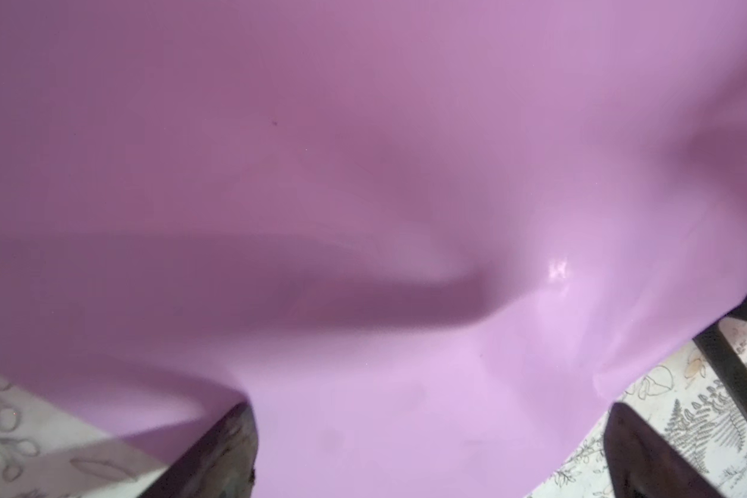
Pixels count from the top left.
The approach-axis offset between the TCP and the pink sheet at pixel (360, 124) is 0.016 m.
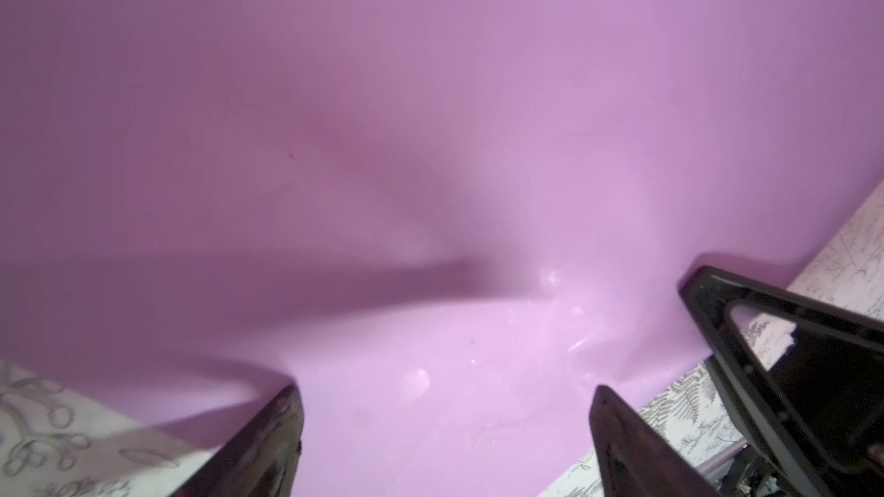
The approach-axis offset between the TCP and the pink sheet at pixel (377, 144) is 0.011 m.
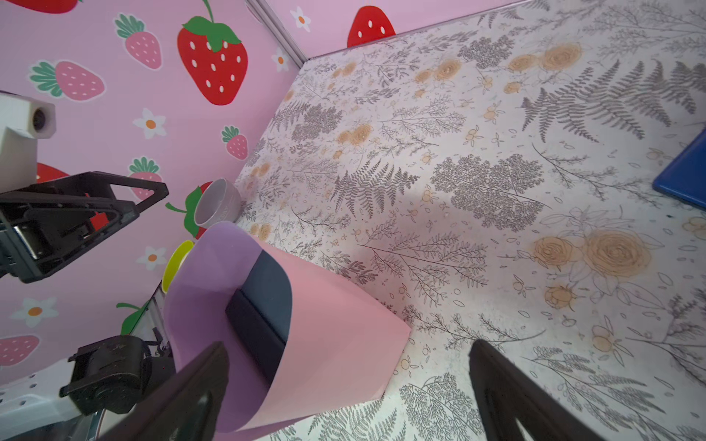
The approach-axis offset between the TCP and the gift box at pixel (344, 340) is 0.054 m.
